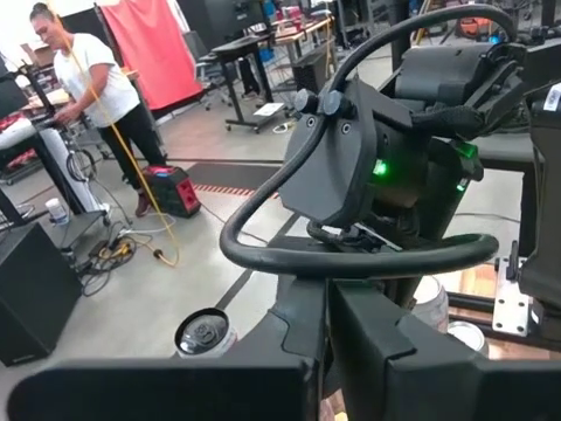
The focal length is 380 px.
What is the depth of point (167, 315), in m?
2.163
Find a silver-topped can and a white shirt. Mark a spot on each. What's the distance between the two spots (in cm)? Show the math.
Silver-topped can: at (206, 337), depth ≈ 35.2 cm
White shirt: at (119, 99), depth ≈ 263.5 cm
Gap in the image plane ≈ 144.3 cm
Depth gap = 263.5 − 35.2 = 228.3 cm
Straight-line distance = √(gap in the image plane² + depth gap²) = √(144.3² + 228.3²) = 270.1 cm
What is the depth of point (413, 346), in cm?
6.0
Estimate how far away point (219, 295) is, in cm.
220.4
